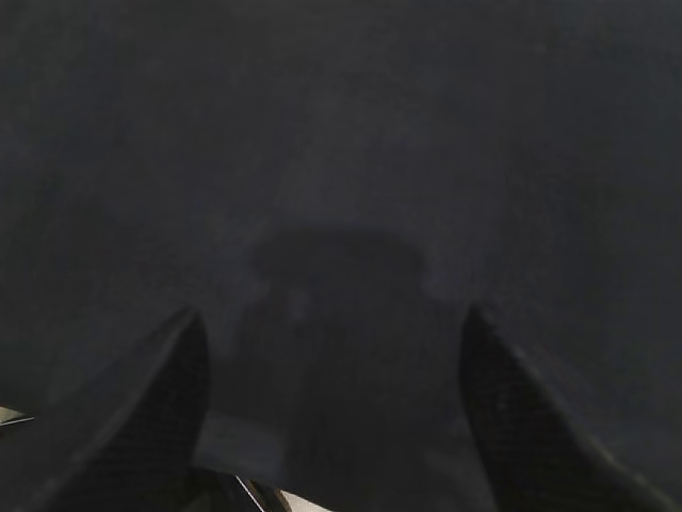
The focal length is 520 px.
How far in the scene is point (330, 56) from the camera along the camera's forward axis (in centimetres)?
29.8

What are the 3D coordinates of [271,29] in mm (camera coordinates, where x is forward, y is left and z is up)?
(305, 42, 120)

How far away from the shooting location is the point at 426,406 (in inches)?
8.90

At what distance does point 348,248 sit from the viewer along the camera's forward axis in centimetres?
25.4

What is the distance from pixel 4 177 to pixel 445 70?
0.241 metres

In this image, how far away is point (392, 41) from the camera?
0.988ft

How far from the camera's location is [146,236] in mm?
257

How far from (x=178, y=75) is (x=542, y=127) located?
201mm

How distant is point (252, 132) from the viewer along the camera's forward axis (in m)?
0.279

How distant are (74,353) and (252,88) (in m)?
0.161

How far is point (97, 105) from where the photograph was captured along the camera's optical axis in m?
0.288

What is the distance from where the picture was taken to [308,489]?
0.700ft

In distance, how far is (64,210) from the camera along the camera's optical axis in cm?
26.3

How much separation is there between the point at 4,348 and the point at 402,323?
180 millimetres

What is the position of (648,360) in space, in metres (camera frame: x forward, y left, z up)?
(0.231, -0.134, -0.054)

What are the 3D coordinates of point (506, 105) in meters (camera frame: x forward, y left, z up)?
(0.283, -0.088, 0.071)

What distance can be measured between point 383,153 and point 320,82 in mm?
56

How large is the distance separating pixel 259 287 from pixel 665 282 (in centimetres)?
18.9
